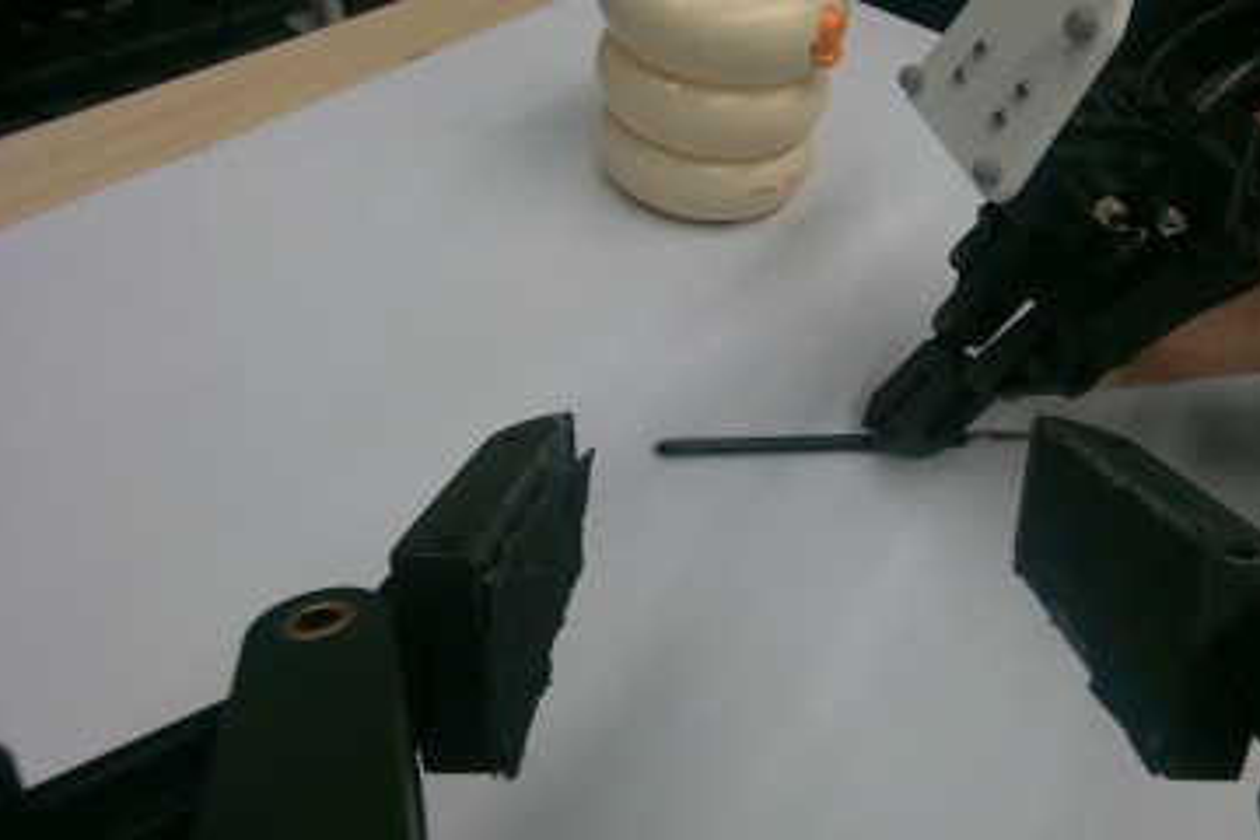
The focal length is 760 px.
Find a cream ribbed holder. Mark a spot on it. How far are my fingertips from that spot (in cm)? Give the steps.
Where the fingertips would meet: at (804, 463), depth ≈ 11.2 cm
Cream ribbed holder: at (712, 64), depth ≈ 28.3 cm
Ahead = object depth - fingertip depth = 28.3 - 11.2 = 17.1 cm
Right of the fingertips ≈ -1.8 cm
Down from the fingertips ≈ -13.9 cm
Distance = √(ahead² + right² + down²) = √(17.1² + (-1.8)² + (-13.9)²) = 22.1 cm
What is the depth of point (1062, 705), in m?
0.221
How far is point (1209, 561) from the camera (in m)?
0.068
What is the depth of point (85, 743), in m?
0.181
